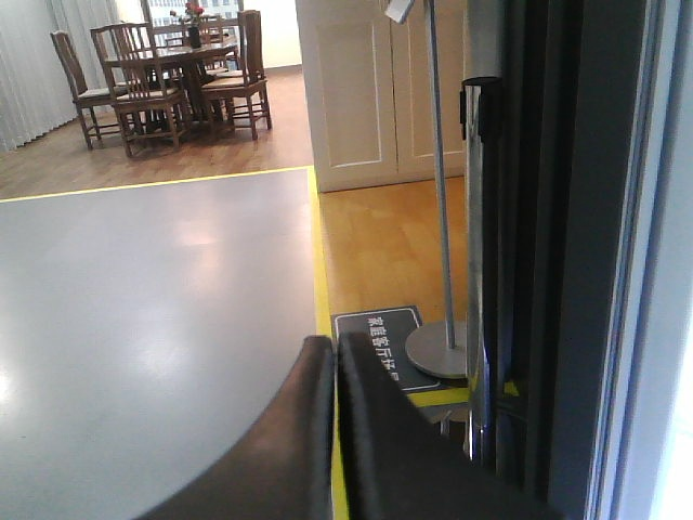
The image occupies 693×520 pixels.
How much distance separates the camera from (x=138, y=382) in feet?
5.78

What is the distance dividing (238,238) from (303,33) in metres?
1.09

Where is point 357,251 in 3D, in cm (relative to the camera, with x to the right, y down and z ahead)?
(11.6, 5.7, 235.5)

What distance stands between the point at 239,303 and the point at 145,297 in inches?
17.81

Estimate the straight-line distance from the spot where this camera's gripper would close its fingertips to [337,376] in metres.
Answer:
0.02

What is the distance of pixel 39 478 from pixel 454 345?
118.9 centimetres

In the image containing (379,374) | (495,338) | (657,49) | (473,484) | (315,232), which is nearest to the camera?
(473,484)

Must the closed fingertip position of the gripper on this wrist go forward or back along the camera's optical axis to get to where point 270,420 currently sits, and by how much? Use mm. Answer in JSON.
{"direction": "back", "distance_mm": 37}

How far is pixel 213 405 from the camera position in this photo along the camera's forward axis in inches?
63.50

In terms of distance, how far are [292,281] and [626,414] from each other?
6.030ft

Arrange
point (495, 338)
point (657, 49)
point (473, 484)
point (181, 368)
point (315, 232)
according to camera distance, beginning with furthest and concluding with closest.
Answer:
point (315, 232) → point (181, 368) → point (495, 338) → point (657, 49) → point (473, 484)

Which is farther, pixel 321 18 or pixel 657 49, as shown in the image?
pixel 321 18

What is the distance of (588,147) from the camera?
0.35 metres

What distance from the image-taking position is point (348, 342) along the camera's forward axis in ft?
0.39

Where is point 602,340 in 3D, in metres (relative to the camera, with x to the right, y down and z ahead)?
(0.197, 0.074, 0.391)

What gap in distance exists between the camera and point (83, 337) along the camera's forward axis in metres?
2.06

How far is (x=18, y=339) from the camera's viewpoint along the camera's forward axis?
2107 mm

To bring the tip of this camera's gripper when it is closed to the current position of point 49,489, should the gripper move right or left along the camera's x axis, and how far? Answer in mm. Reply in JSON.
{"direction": "left", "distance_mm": 742}

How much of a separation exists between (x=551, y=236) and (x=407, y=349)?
4.183ft

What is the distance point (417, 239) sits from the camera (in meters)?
2.39

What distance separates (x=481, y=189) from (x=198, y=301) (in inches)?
58.40

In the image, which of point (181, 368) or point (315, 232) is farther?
point (315, 232)

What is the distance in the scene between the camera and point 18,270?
2694mm

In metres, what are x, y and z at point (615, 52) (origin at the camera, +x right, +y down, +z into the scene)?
(0.168, -0.110, 0.317)

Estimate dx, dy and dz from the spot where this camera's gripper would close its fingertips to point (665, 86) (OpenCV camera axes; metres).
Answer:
(0.194, -0.119, 0.191)

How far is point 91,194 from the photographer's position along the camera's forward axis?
3.64 metres
